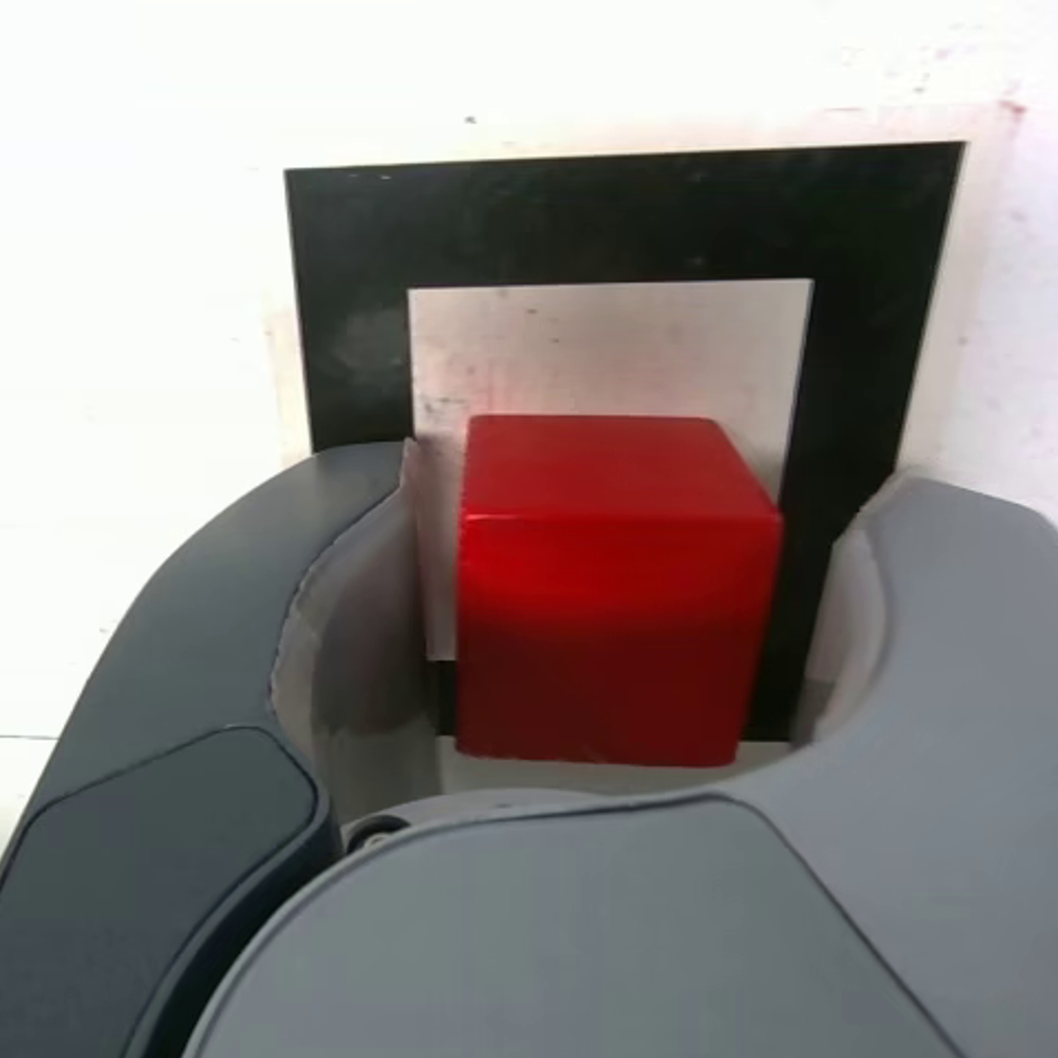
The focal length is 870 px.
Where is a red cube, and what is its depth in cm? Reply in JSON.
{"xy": [621, 535], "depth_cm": 10.7}
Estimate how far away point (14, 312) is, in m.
0.14
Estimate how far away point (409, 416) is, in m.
0.14
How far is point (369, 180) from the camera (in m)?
0.13
